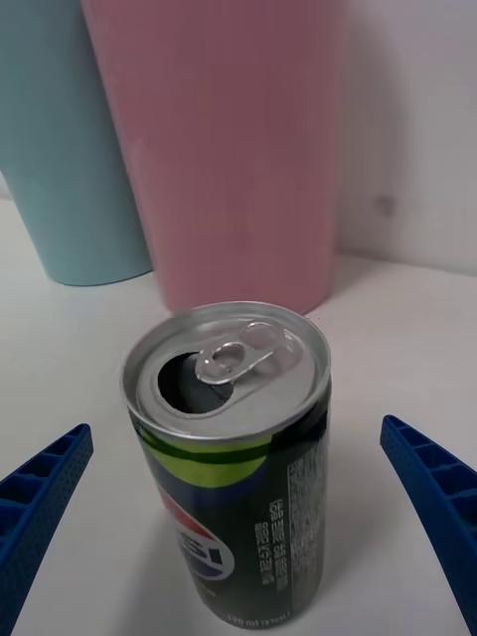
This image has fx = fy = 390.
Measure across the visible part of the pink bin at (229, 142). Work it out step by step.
Real size ≈ 13.8 cm
Edge pixels: (124, 156), (336, 156)
Size in pixels = 336 - 124 = 212 px
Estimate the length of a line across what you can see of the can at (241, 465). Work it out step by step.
Real size ≈ 4.5 cm
Edge pixels: (149, 465), (326, 465)
Size in pixels = 326 - 149 = 177 px
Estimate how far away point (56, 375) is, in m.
0.267
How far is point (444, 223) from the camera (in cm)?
31.0
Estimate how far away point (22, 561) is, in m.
0.090
